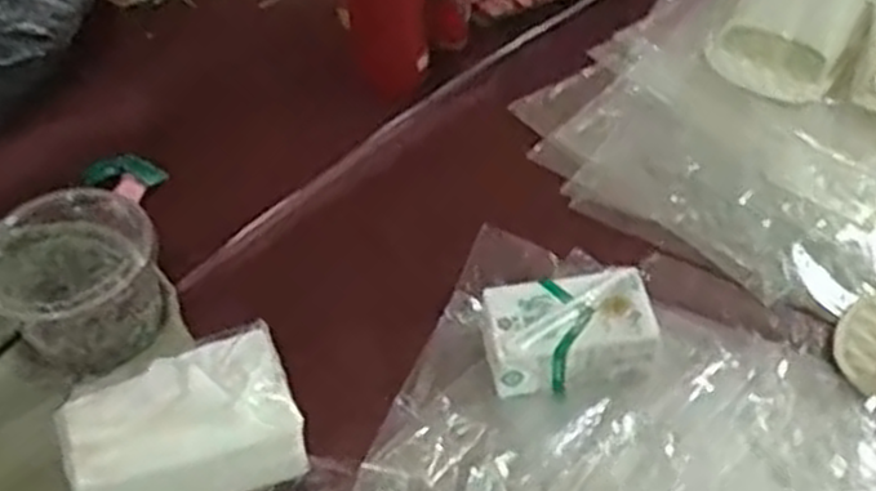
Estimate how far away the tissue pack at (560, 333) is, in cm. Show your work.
Edge pixels: (483, 347), (657, 319)
Real span ≈ 11.8 cm
Apparent span = √((657 − 483)² + (347 − 319)²) = 176 px
Focal length ≈ 1000 px
Depth = focal length × real span ÷ apparent span = 1000 × 11.8 ÷ 176 = 67.0 cm
